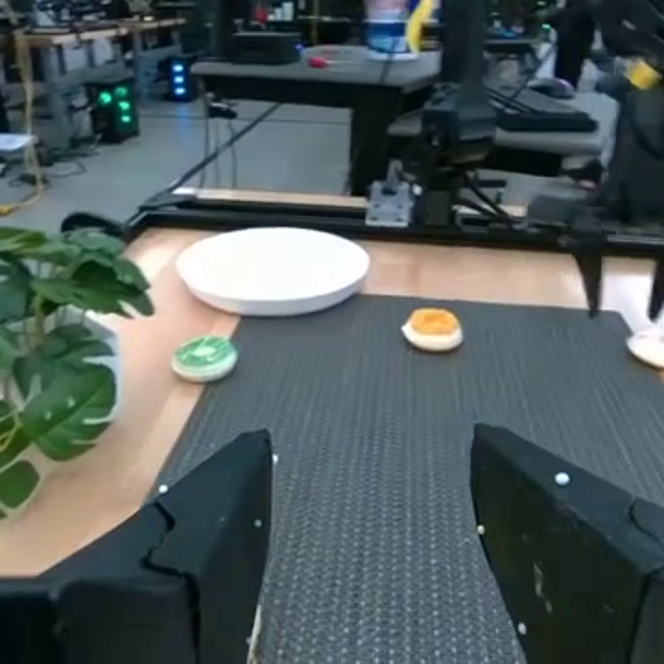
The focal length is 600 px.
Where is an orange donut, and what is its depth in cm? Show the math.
Pixel: (430, 321)
Opposite edges: (408, 321), (458, 321)
Size in pixels = 458 - 408 = 50 px
True size: about 4.3 cm
Depth = focal length * true size / size in pixels = 600 * 4.3 / 50 = 51.6 cm
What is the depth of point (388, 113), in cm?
107.6
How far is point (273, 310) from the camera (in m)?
0.55
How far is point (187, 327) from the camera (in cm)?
54.2
